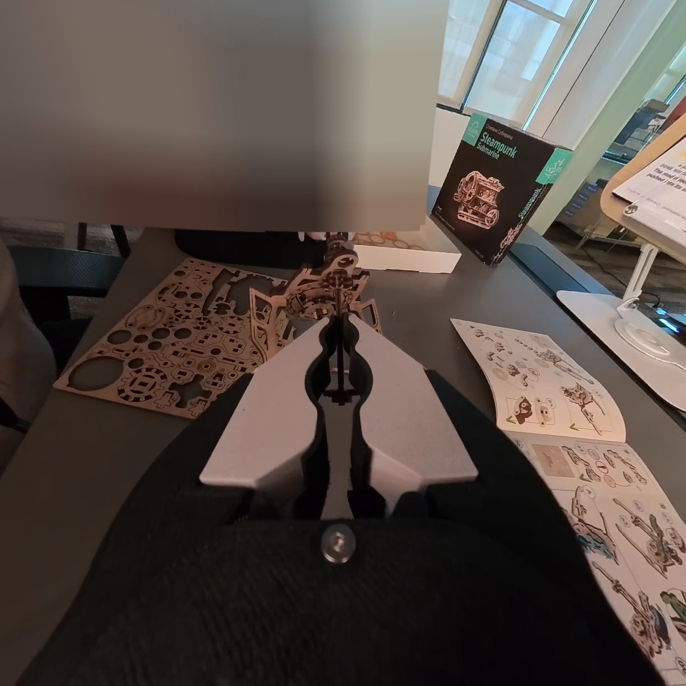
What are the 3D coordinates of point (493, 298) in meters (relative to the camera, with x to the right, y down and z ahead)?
(0.218, -0.064, 0.416)

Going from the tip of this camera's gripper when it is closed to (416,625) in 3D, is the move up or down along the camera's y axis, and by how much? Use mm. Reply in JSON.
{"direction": "down", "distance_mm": 54}

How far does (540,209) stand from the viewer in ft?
9.942

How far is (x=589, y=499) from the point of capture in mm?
227

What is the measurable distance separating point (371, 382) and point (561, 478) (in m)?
0.240

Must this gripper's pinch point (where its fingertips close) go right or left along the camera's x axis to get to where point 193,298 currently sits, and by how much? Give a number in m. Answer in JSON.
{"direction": "left", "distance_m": 0.144}

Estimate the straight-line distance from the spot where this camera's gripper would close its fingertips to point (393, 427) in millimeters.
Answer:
86

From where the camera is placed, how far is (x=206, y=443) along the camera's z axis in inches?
2.86

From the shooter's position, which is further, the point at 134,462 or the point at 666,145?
the point at 666,145

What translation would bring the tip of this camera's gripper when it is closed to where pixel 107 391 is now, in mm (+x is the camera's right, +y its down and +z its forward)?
(-160, 46, 45)

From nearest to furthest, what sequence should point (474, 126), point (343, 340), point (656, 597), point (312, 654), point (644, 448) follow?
point (312, 654), point (343, 340), point (656, 597), point (644, 448), point (474, 126)

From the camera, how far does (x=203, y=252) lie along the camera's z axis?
0.325 meters

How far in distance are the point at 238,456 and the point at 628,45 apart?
377.0cm

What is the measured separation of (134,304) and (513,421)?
355 mm

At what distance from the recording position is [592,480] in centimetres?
23.8

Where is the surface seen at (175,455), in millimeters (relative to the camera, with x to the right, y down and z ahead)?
(-40, 27, 70)

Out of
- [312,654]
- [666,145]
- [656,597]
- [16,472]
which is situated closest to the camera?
[312,654]

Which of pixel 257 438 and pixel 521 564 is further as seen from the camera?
pixel 257 438

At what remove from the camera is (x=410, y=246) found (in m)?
0.470

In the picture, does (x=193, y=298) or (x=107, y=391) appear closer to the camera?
(x=107, y=391)

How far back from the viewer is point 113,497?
0.531 feet

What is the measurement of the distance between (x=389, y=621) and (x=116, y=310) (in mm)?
300

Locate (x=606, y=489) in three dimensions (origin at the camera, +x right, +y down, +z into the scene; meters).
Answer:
(0.216, 0.120, 0.236)

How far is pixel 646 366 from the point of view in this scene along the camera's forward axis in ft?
1.230

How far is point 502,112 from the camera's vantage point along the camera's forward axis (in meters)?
2.671

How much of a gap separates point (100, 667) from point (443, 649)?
0.150 feet

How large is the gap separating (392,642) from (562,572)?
33 millimetres
